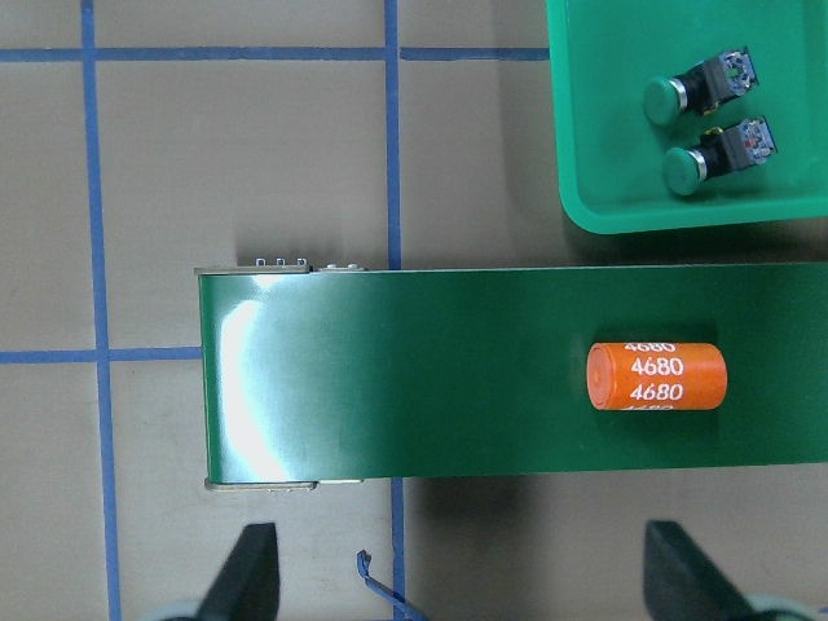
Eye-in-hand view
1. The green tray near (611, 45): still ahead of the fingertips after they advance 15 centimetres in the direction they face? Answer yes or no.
yes
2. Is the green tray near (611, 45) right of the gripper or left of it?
right
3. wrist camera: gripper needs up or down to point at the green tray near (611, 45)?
up
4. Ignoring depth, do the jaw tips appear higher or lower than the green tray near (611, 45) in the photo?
lower
